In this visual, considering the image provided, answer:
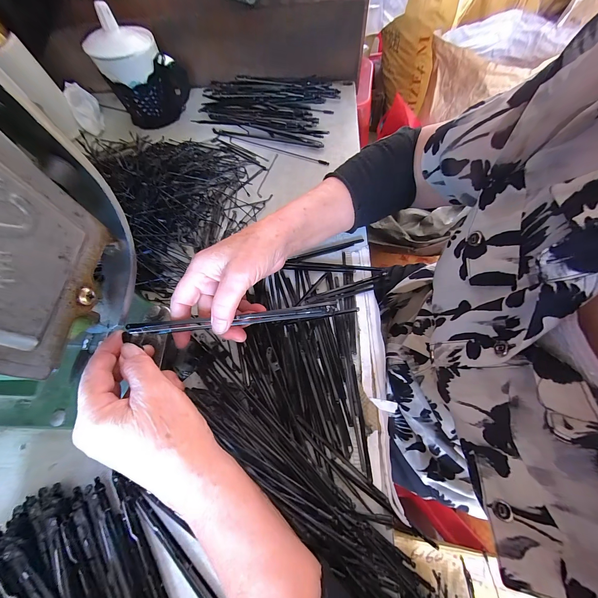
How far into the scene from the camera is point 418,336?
31.3cm

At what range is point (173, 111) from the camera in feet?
1.365

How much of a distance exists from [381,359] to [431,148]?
0.734ft

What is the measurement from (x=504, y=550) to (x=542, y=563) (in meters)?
0.022

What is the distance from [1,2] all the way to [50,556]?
632 mm

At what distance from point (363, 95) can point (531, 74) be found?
541 millimetres

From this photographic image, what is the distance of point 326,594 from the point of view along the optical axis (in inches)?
5.92

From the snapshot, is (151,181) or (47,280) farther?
(151,181)

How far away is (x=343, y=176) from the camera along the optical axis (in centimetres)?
26.8

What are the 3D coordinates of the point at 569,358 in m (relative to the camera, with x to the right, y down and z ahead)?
(0.174, 0.038, 0.163)

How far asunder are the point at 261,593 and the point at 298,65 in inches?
25.13

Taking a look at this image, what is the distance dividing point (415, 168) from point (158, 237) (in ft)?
1.024

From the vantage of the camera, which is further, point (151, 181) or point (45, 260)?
point (151, 181)

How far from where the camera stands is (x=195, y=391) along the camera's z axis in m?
0.250

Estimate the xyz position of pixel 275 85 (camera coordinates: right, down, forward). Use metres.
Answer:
(-0.040, -0.371, 0.441)

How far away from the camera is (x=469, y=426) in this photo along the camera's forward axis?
20.4 cm

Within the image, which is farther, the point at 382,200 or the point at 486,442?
the point at 382,200

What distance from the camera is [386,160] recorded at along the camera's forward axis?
27.8 cm

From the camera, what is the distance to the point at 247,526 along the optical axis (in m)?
0.147

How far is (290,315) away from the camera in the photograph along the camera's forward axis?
24.2cm

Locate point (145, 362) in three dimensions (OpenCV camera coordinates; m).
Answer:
(-0.114, 0.047, 0.188)

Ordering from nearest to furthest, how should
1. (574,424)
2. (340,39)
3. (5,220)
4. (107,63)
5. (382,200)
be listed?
(5,220), (574,424), (382,200), (107,63), (340,39)

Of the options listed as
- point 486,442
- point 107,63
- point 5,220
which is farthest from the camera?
point 107,63
